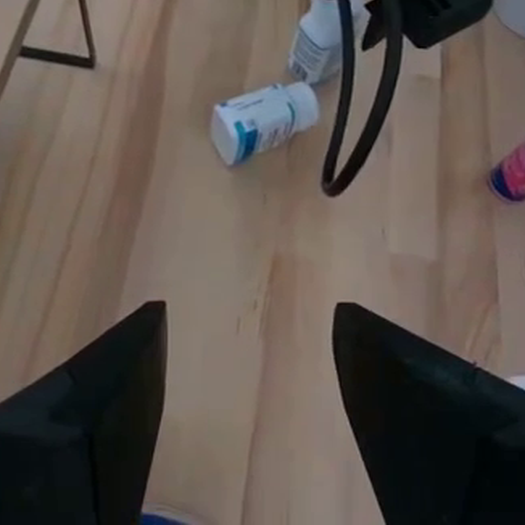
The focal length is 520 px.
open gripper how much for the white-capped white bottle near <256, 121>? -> ~4.8 cm
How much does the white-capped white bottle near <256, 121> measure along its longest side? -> ~9.1 cm
